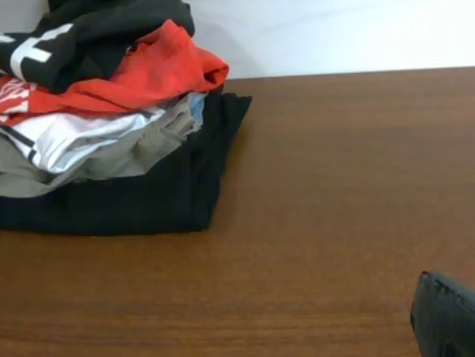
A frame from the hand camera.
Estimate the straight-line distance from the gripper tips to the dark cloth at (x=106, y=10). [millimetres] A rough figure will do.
379 millimetres
